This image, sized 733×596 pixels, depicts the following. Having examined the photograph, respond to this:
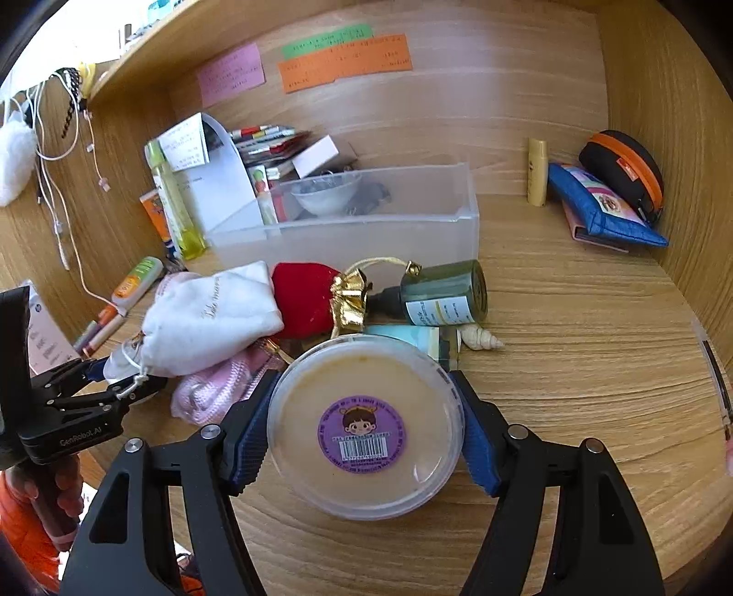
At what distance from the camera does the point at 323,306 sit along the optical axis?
0.635 ft

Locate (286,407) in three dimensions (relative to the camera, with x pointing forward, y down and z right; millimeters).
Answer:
(89, 35, -26)

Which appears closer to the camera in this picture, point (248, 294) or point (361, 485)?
point (361, 485)

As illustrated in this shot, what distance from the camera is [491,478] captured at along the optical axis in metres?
0.061

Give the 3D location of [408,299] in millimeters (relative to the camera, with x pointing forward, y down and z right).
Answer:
(184, -3, 30)

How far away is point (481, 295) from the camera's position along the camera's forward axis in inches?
6.95

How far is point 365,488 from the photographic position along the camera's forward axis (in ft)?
0.259

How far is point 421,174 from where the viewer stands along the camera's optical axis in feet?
0.985

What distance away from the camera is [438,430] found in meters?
0.084

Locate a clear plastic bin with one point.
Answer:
(367, 229)

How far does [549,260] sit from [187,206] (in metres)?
0.529

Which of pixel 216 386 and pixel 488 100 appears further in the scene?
pixel 488 100

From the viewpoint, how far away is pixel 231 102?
1.230 ft

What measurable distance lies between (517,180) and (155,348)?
1.613 ft

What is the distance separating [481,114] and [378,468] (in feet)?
1.456

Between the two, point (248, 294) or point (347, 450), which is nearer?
point (347, 450)

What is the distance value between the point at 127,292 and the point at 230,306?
0.324 m

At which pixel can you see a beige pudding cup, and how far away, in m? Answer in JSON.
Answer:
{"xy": [367, 427], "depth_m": 0.086}

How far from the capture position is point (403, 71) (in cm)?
30.7

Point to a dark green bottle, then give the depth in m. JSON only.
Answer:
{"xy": [442, 294], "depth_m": 0.171}

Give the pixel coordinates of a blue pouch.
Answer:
(600,206)

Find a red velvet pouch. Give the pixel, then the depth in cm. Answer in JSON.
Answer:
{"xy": [305, 300], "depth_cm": 19.8}
